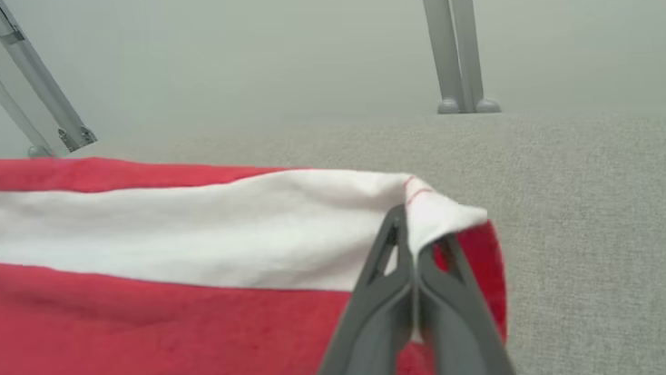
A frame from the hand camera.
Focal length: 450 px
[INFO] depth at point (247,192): 142 mm
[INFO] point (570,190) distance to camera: 286 mm
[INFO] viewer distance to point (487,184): 318 mm
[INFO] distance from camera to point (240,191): 144 mm
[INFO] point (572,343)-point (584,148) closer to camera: Point (572,343)
